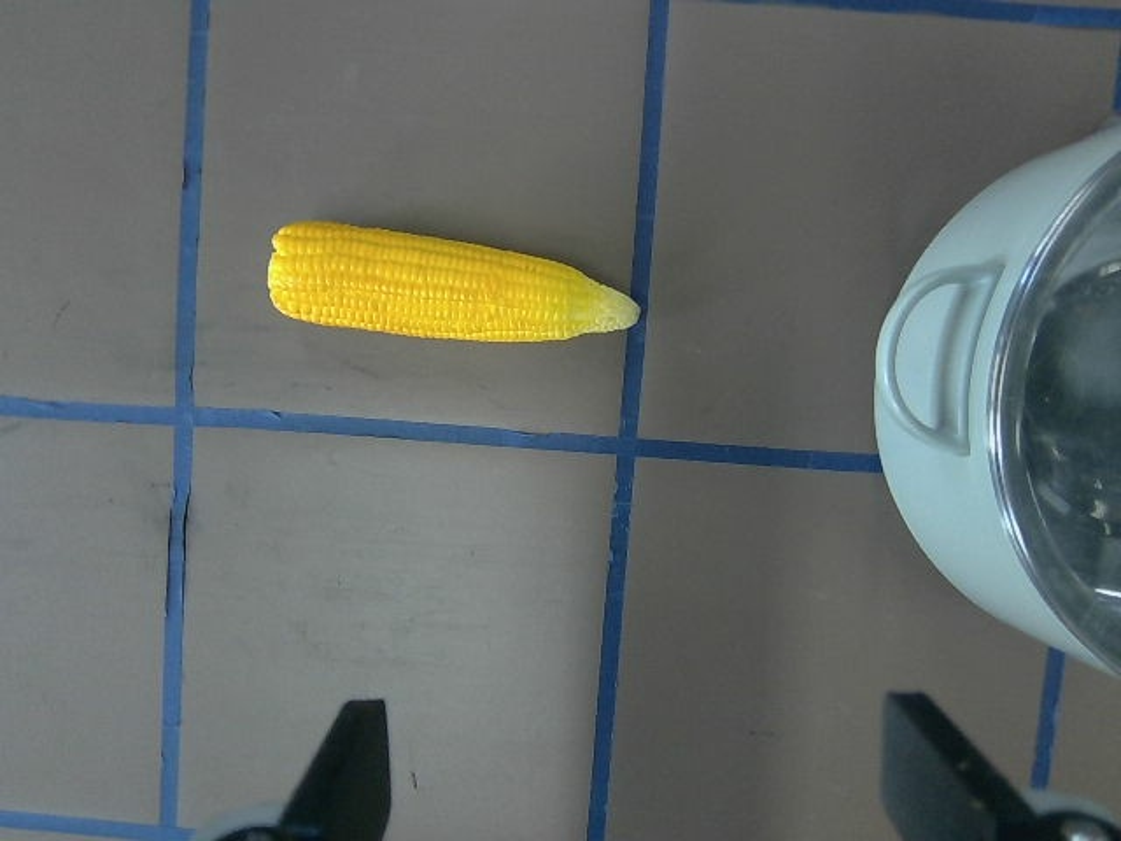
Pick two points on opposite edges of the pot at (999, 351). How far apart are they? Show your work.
Physical size ≈ 18.7 cm
Endpoints: (997, 181), (997, 617)
Apparent size = 617 − 181 = 436 px
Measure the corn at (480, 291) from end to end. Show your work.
Physical size ≈ 17.9 cm
Endpoints: (268, 266), (639, 311)
Apparent size = √((639 − 268)² + (311 − 266)²) = 374 px
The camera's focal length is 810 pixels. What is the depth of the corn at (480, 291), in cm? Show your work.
Distance from the camera = focal length × physical size / apparent size = 810 × 17.9 / 374 = 38.8 cm
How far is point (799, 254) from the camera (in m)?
0.422
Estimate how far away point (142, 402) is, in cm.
43.5
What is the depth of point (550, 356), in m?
0.429
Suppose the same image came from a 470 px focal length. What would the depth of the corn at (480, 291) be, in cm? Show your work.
Distance from the camera = focal length × physical size / apparent size = 470 × 17.9 / 374 = 22.5 cm
